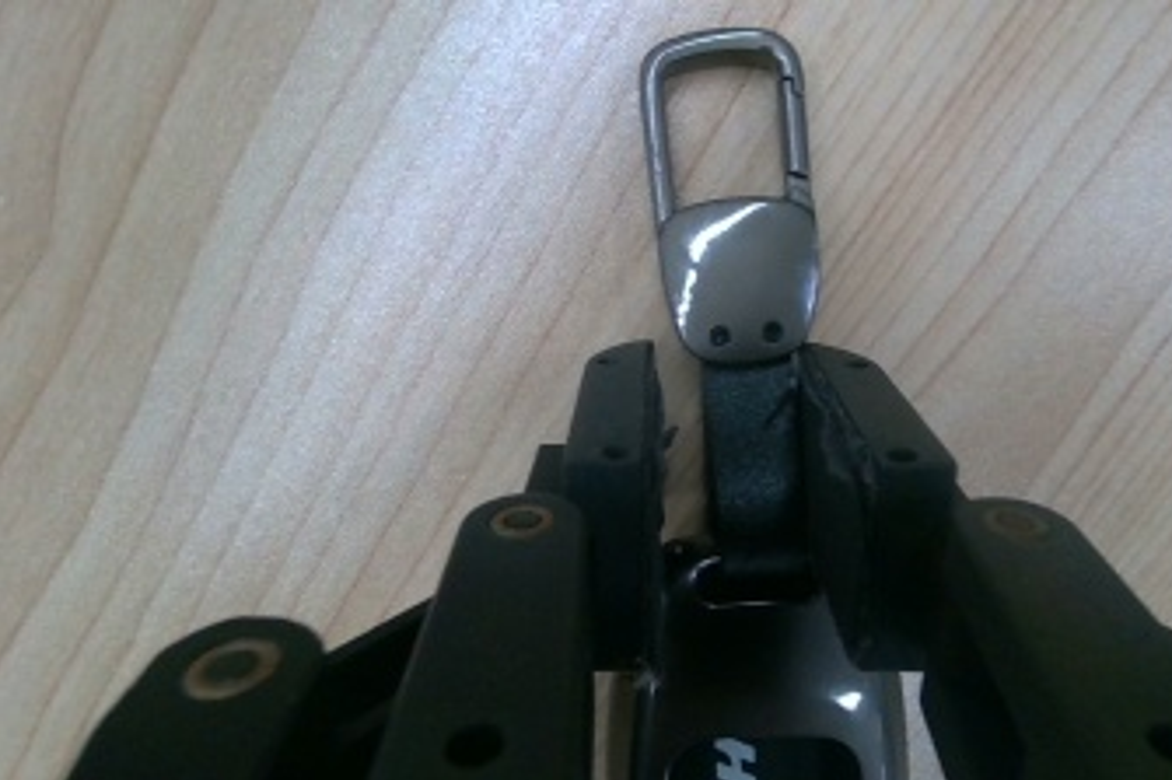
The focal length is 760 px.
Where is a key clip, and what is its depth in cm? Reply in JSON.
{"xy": [736, 243], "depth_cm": 9.0}
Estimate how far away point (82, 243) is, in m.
0.105
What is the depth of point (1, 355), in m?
0.107
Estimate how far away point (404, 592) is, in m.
0.115
